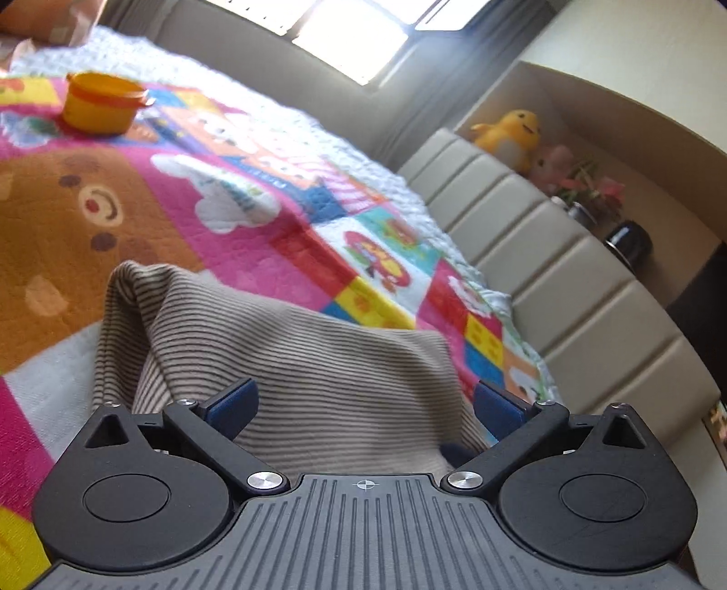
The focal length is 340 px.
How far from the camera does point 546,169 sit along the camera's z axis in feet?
4.583

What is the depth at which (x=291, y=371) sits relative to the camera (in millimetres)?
198

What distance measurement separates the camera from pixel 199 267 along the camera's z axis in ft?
0.877

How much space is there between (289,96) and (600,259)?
77.20 inches

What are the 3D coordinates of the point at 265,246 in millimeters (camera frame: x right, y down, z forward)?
(-108, -57, 356)

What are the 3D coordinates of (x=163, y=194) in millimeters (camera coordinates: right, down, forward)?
(-195, -101, 277)

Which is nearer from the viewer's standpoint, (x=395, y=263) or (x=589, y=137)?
(x=395, y=263)

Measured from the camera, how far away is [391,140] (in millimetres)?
2127

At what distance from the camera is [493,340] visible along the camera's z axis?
61.3 cm

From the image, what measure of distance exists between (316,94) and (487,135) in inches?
45.41

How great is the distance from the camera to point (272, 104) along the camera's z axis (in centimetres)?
102.9

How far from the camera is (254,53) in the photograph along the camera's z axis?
1.582 m

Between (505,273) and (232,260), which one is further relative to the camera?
(505,273)

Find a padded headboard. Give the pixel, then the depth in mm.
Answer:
(545,254), 834 mm

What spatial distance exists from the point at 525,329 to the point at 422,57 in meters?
1.966

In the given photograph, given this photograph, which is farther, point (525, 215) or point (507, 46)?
point (507, 46)

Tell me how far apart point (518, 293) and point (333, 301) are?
67.3 cm

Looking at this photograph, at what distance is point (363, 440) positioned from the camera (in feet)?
0.670
